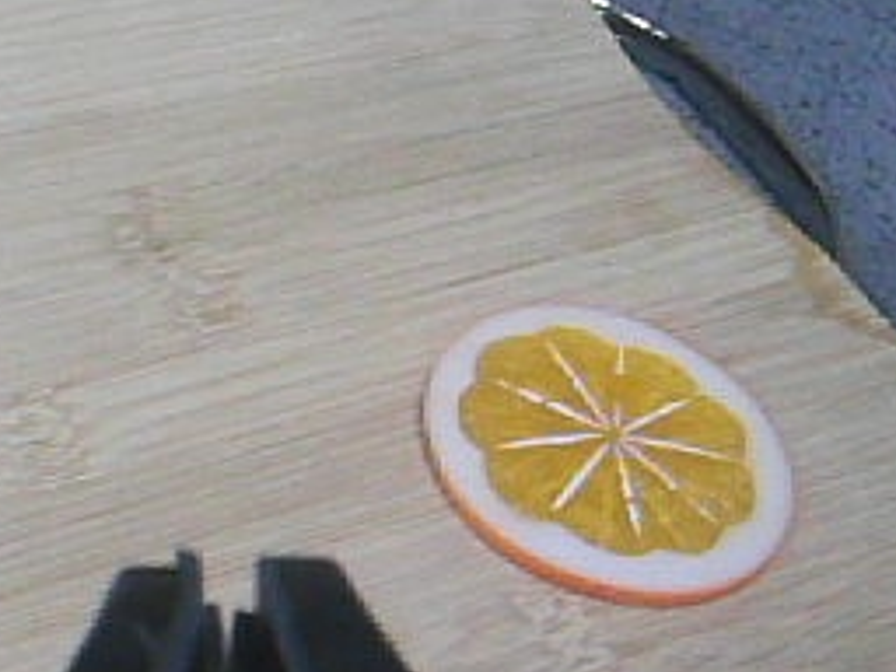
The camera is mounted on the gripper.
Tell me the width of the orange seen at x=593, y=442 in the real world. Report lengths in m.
Around 0.058 metres across.

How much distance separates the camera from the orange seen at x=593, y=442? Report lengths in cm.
Somewhere near 26.9 centimetres.

